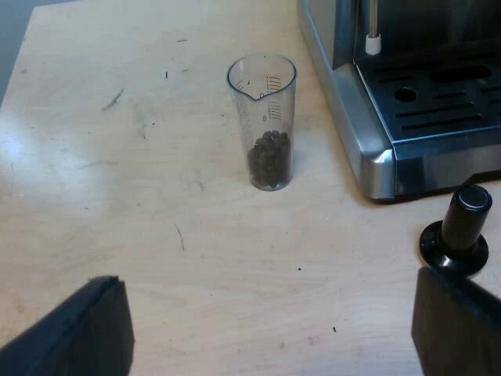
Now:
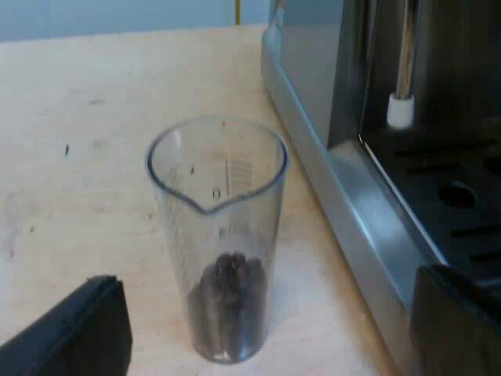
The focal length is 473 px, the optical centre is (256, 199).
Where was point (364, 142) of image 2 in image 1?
[356, 64]
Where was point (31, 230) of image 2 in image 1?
[153, 124]
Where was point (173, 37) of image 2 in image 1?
out of view
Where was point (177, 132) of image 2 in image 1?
[241, 62]
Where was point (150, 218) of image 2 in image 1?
[223, 116]
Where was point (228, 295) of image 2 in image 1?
[269, 151]
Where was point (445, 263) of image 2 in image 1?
[387, 131]
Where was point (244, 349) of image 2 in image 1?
[278, 183]
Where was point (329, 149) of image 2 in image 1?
[333, 69]
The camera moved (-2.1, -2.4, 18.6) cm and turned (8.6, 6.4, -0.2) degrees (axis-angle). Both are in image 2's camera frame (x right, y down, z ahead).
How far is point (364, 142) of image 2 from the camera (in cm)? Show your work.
Match in image 1: (356, 64)
Lens distortion: small
With the camera's turn undone = (356, 64) rotated by (-8.6, -6.4, 0.2) degrees = (300, 140)
Parallax in x = 300 - 364 = -64 px
Pixels from centre = 300 - 256 = 44 px
Depth = (focal length · move right - pixels from centre · move ahead) / parallax = (473 · (-2.1) - 44 · 18.6) / (-64) = (-993.3 - 818.4) / (-64) = -1811.7 / (-64) = 28.3 cm
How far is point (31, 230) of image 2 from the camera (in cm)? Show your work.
Match in image 1: (153, 124)
Lens distortion: small
With the camera's turn undone = (153, 124) rotated by (-8.6, -6.4, 0.2) degrees = (98, 194)
Parallax in x = 98 - 31 = 67 px
Pixels from centre = 98 - 256 = -158 px
Depth = (focal length · move right - pixels from centre · move ahead) / parallax = (473 · (-2.1) - (-158) · 18.6) / 67 = (-993.3 - (-2938.8)) / 67 = 1945.5 / 67 = 29.0 cm
